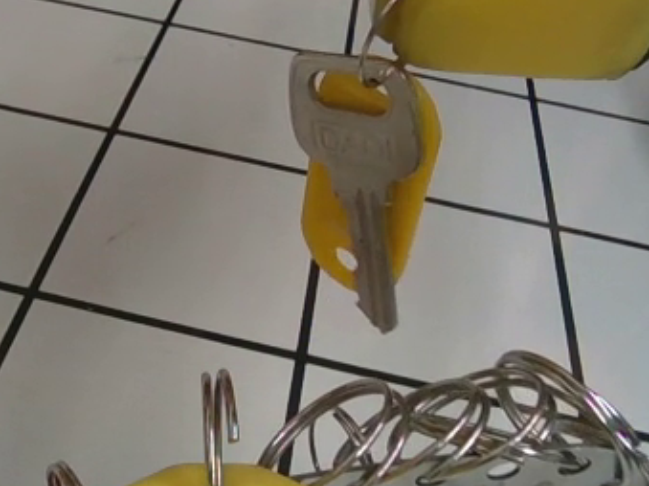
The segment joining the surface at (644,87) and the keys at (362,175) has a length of 38.8 centimetres.
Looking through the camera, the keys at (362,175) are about 11.5 centimetres away.
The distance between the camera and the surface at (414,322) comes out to 29.5 centimetres.
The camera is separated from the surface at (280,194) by 33.0 centimetres.
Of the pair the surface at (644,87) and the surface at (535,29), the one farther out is the surface at (644,87).
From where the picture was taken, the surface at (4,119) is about 32.5 centimetres away.
